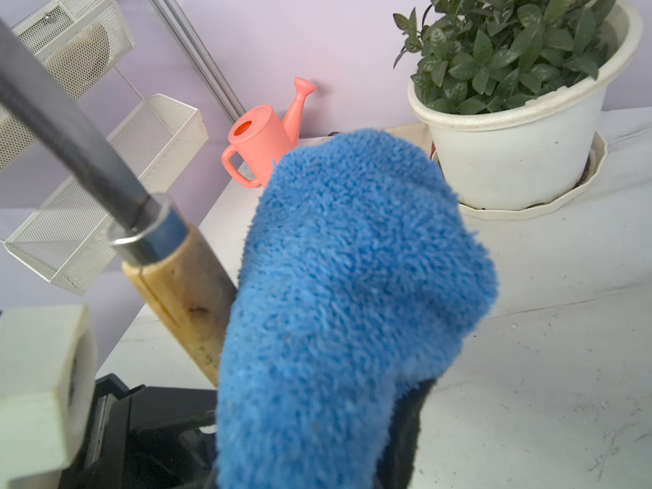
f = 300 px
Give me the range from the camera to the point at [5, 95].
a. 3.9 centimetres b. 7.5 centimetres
a
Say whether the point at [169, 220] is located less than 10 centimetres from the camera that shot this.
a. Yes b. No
a
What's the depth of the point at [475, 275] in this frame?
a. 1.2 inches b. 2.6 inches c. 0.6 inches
b
